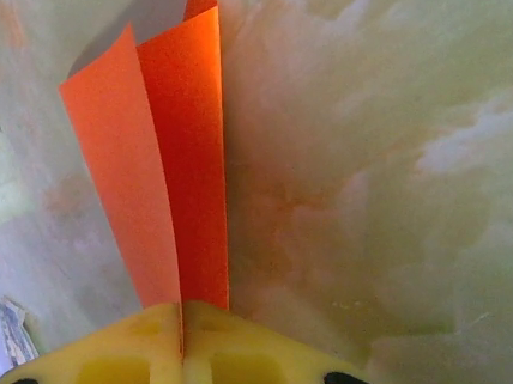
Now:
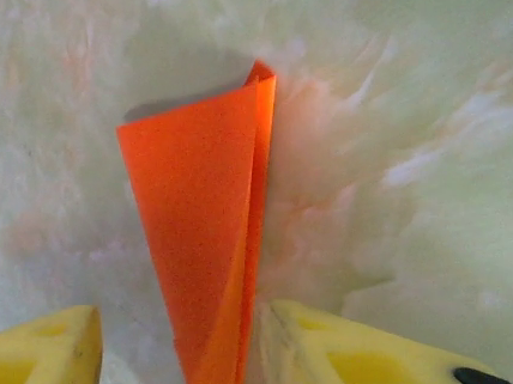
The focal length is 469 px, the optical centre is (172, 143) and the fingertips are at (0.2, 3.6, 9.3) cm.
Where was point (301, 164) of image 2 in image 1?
[280, 135]
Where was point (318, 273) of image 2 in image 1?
[325, 301]
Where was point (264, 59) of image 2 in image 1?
out of view
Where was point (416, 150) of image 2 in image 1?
[485, 104]
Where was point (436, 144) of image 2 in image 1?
out of view
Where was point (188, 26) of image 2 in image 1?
out of view
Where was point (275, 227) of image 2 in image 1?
[257, 228]
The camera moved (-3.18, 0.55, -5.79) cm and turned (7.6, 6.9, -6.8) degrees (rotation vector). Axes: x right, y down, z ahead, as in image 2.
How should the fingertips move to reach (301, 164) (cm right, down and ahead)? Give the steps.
Match in image 1: (280, 135)
Lens distortion: small
Corrected for the turn = (280, 135) rotated by (-7.6, -6.9, 6.8) degrees = (219, 206)
Disparity in x = 219 − 301 = -82 px
Pixels from centre = 219 − 172 = 47 px
Depth = (focal length × move right − pixels from centre × move ahead) / disparity = (469 × (-3.18) − 47 × (-5.79)) / (-82) = (-1491.42 − (-272.13)) / (-82) = -1219.29 / (-82) = 14.9 cm
Right of the camera = (x − centre x) × depth / focal length = (301 − 172) × 14.9 / 469 = 4.1 cm
Down from the camera = (y − centre y) × depth / focal length = (164 − 143) × 14.9 / 469 = 0.7 cm
Offset = (right, down, depth) − fingertips = (4.1, 0.7, 14.9) − (0.2, 3.6, 9.3) = (3.9, -2.9, 5.6) cm
Is that point where the fingertips would close? no
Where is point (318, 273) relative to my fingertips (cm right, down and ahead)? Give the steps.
Match in image 1: (325, 301)
Lens distortion: small
Corrected for the turn = (325, 301) rotated by (-7.6, -6.9, 6.8) degrees = (248, 382)
Disparity in y = 382 − 273 = 109 px
Pixels from centre = 382 − 143 = 239 px
Depth = (focal length × move down − pixels from centre × move ahead) / disparity = (469 × 0.55 − 239 × (-5.79)) / 109 = (257.95 − (-1383.81)) / 109 = 1641.76 / 109 = 15.1 cm
Right of the camera = (x − centre x) × depth / focal length = (318 − 172) × 15.1 / 469 = 4.7 cm
Down from the camera = (y − centre y) × depth / focal length = (273 − 143) × 15.1 / 469 = 4.2 cm
Offset = (right, down, depth) − fingertips = (4.7, 4.2, 15.1) − (0.2, 3.6, 9.3) = (4.5, 0.6, 5.8) cm
Is that point where the fingertips would close? no
